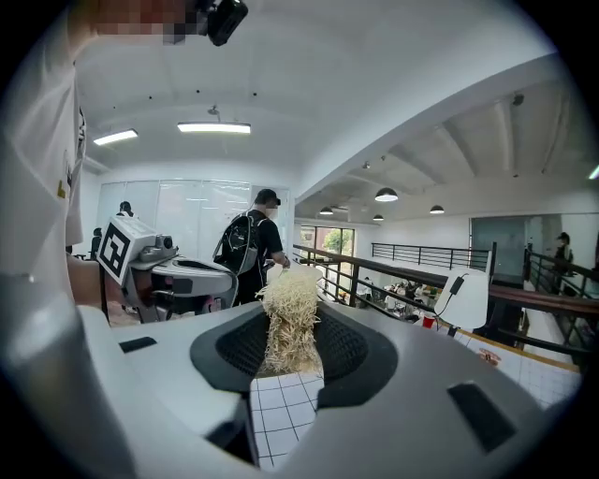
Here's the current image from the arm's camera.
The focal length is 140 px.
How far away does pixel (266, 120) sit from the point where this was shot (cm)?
244.7
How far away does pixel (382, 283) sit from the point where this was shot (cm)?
816.0
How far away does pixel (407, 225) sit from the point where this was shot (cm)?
596.0
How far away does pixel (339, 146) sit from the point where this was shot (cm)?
171.9
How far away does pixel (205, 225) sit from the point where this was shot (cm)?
282.5
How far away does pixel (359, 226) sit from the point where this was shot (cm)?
790.0
